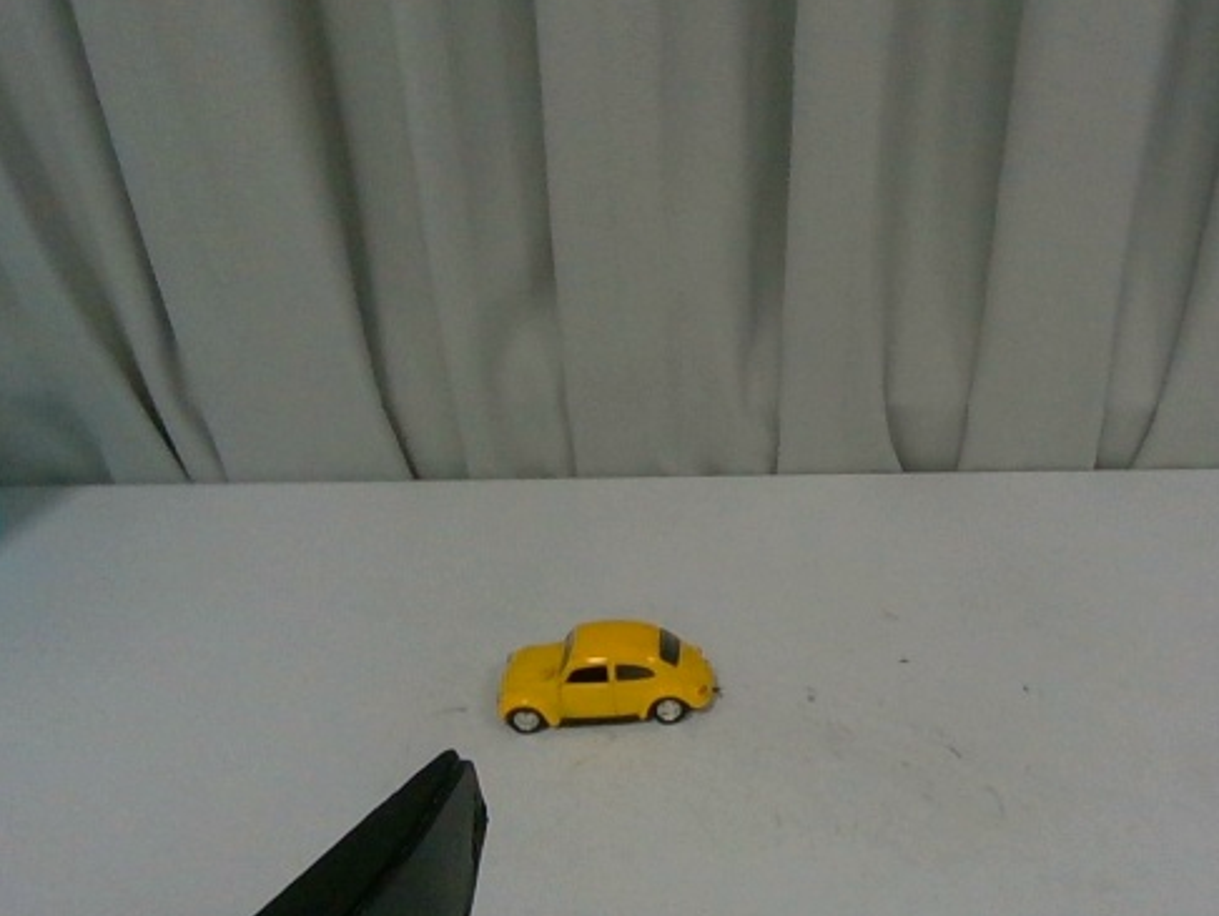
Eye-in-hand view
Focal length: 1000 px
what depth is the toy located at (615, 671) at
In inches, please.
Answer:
approximately 18.8 inches
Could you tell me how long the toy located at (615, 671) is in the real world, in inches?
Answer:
approximately 4.0 inches
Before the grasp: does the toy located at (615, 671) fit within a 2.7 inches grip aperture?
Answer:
yep
